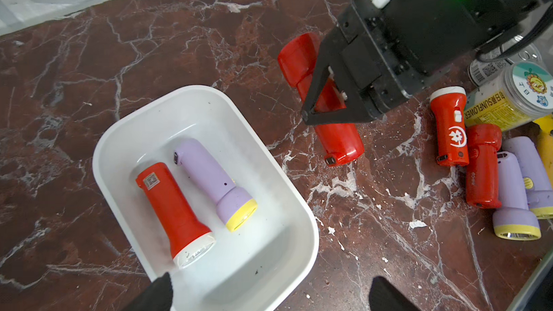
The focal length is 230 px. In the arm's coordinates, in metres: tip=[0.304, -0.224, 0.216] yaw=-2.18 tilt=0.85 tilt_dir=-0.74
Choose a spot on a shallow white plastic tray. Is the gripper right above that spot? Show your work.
Shallow white plastic tray: at (230, 289)
Where the gripper would land: (246, 264)
Gap right in the picture: about -0.019 m
Gap up in the picture: about -0.027 m
Picture right, in the arm's axes = (cos(yaw), sin(yaw)) = (cos(-2.18), sin(-2.18)) = (-0.572, -0.820)
Picture up, in the arm's axes = (-sin(yaw), cos(yaw)) = (0.820, -0.572)
Move = gap right * picture right + gap up * picture up = -0.019 * (-0.572, -0.820) + (-0.027) * (0.820, -0.572) = (-0.011, 0.031) m
Target = tip + move = (0.304, -0.224) + (-0.011, 0.031) = (0.293, -0.193) m
Distance to move = sqrt((-0.011)^2 + 0.031^2) = 0.033 m
Lined up (within 0.02 m)? 0.033 >= 0.02, so no
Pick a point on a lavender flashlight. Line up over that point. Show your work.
Lavender flashlight: at (236, 206)
Where the gripper would land: (246, 264)
Gap right in the picture: about -0.015 m
Gap up in the picture: about 0.059 m
Picture right, in the arm's axes = (cos(yaw), sin(yaw)) = (cos(-2.18), sin(-2.18)) = (-0.572, -0.820)
Picture up, in the arm's axes = (-sin(yaw), cos(yaw)) = (0.820, -0.572)
Move = gap right * picture right + gap up * picture up = -0.015 * (-0.572, -0.820) + 0.059 * (0.820, -0.572) = (0.057, -0.021) m
Target = tip + move = (0.304, -0.224) + (0.057, -0.021) = (0.361, -0.245) m
Distance to move = sqrt(0.057^2 + (-0.021)^2) = 0.061 m
Lined up already (within 0.02 m)? 0.061 >= 0.02, so no
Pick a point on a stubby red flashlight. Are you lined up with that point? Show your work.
Stubby red flashlight: at (446, 99)
Where the gripper would land: (246, 264)
Gap right in the picture: about 0.310 m
Gap up in the picture: about 0.229 m
Picture right, in the arm's axes = (cos(yaw), sin(yaw)) = (cos(-2.18), sin(-2.18)) = (-0.572, -0.820)
Picture up, in the arm's axes = (-sin(yaw), cos(yaw)) = (0.820, -0.572)
Move = gap right * picture right + gap up * picture up = 0.310 * (-0.572, -0.820) + 0.229 * (0.820, -0.572) = (0.010, -0.385) m
Target = tip + move = (0.304, -0.224) + (0.010, -0.385) = (0.314, -0.609) m
Distance to move = sqrt(0.010^2 + (-0.385)^2) = 0.385 m
Lined up (within 0.02 m)? 0.385 >= 0.02, so no
